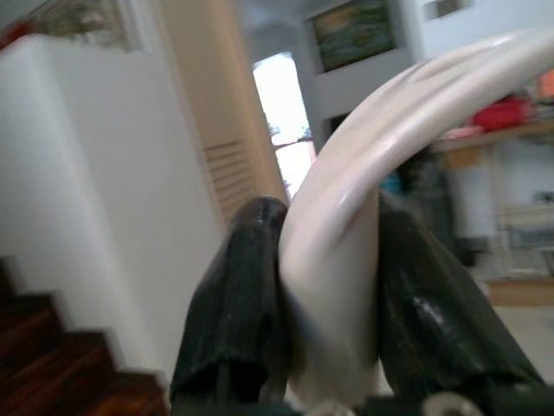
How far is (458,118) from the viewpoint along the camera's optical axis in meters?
0.063

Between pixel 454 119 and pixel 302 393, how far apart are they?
0.203ft

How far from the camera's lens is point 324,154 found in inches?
2.59

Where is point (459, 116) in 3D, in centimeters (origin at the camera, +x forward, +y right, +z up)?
(6.3, 3.2, 1.5)

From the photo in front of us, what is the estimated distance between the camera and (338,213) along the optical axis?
0.057 metres

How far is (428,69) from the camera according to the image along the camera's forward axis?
0.221 ft

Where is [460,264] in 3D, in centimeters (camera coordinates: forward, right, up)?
(6.0, 3.1, -1.1)

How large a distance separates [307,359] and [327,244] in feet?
0.083

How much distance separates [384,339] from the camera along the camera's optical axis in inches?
2.24

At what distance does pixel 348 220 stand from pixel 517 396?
0.041 m

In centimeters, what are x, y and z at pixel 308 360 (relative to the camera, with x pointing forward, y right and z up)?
(6.7, 0.5, -3.1)

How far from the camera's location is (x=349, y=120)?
0.069 meters

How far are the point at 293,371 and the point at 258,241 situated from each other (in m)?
0.028

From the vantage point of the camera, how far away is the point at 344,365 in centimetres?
6.6

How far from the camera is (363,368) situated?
6.7cm

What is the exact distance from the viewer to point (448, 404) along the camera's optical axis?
0.198 ft
